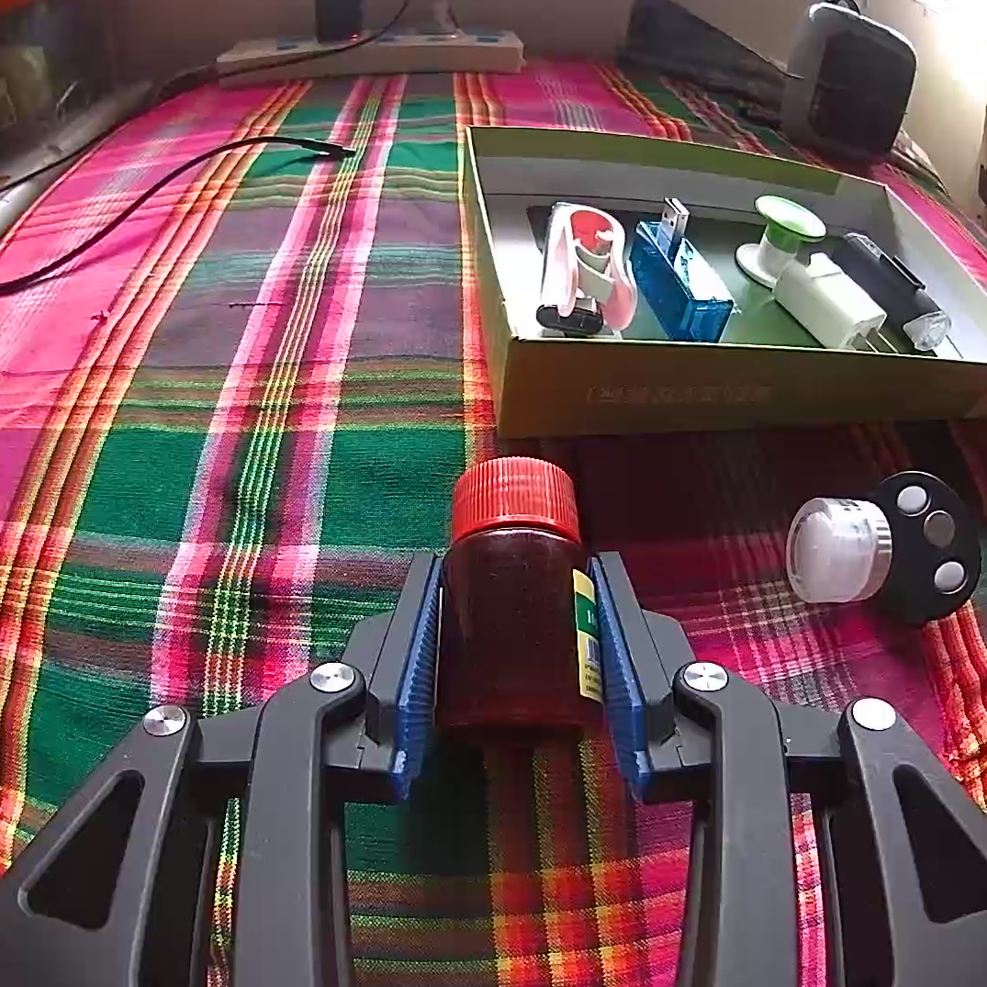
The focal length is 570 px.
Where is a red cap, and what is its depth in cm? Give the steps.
Location: (516, 499)
Edges: (453, 499), (575, 499)
Size in the image = 575 - 453 = 122 px
Actual size ≈ 2.6 cm
Depth = focal length × actual size / size in the image = 570 × 2.6 / 122 = 12.1 cm
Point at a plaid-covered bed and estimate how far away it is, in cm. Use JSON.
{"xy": [164, 499], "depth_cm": 13.4}
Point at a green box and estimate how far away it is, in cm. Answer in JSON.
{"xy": [752, 389], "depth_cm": 15.3}
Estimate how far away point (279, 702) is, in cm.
6.9
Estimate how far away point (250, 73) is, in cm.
36.2
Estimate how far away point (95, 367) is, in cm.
16.1
